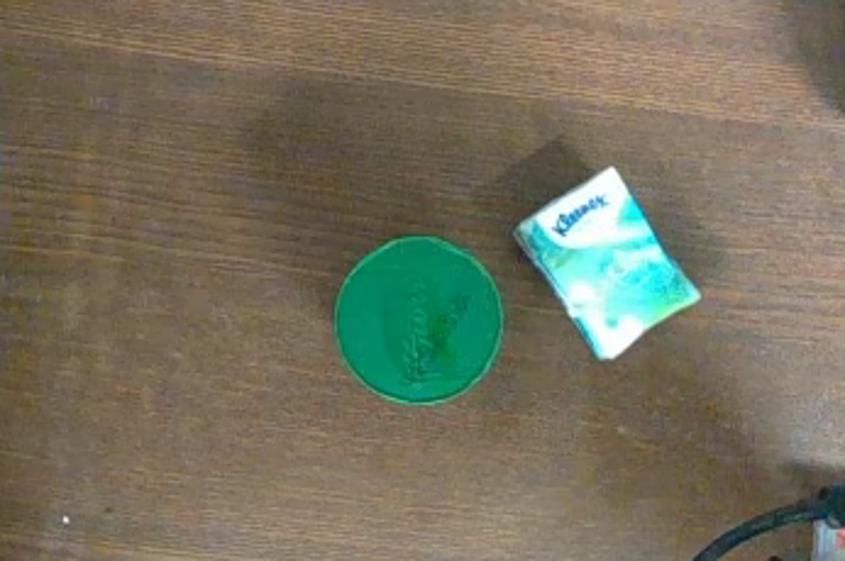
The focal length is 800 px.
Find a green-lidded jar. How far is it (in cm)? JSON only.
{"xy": [421, 313], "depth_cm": 31.0}
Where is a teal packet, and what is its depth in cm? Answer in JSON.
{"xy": [589, 240], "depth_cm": 36.1}
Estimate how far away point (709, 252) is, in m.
0.39
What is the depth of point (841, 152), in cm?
38.9
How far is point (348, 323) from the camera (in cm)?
31.1
